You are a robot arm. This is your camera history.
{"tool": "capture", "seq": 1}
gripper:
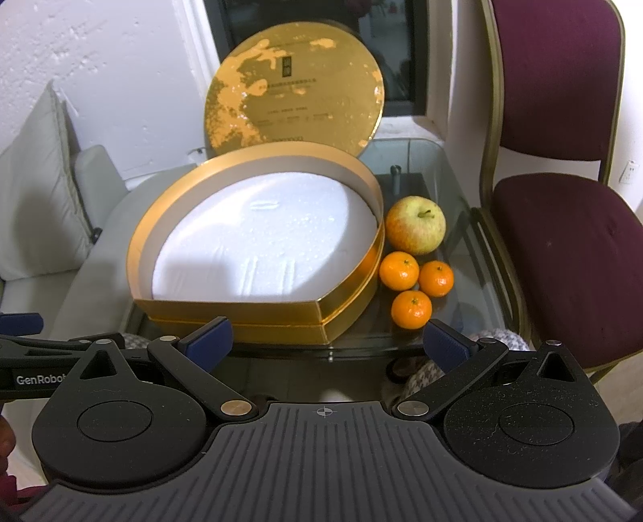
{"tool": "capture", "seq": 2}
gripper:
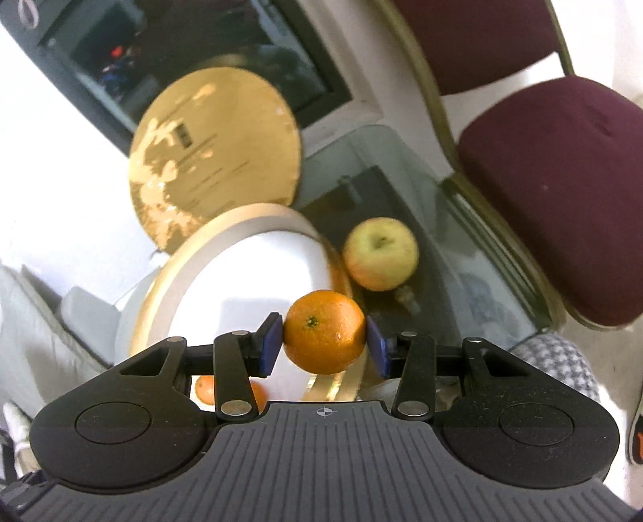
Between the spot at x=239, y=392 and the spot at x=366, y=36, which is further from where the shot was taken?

The spot at x=366, y=36

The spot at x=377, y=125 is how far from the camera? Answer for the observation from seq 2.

22 inches

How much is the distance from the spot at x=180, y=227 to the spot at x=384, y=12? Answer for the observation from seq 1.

24 inches

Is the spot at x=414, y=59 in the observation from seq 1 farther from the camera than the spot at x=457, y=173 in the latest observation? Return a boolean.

True

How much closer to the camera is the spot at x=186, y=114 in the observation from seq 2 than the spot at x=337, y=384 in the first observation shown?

12 inches

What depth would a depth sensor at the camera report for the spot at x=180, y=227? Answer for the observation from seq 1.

19 inches

